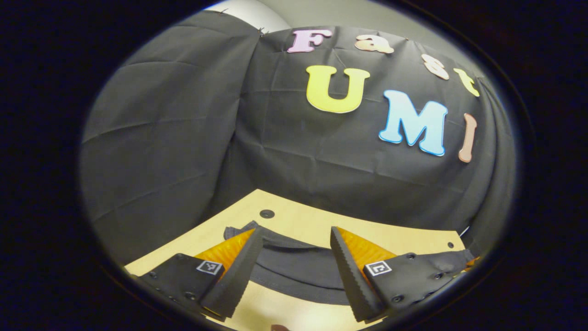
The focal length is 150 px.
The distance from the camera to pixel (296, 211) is 65 cm.
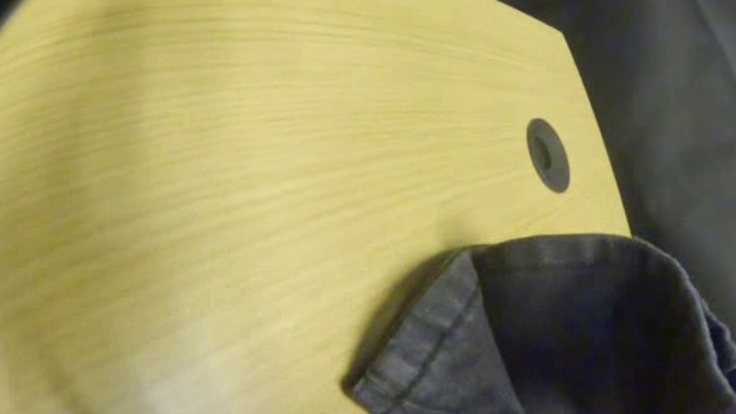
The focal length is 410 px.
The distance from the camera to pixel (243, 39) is 15 cm.
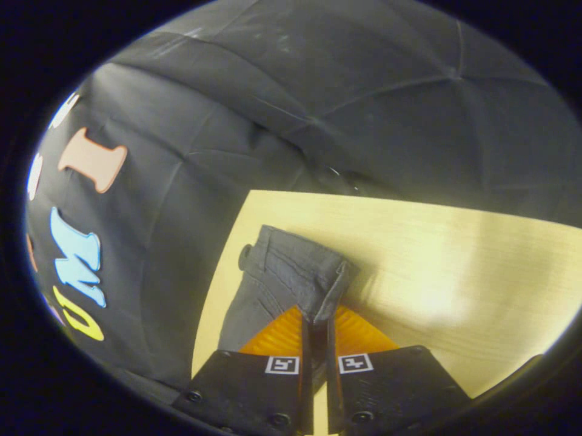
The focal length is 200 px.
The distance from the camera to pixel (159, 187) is 44 cm.
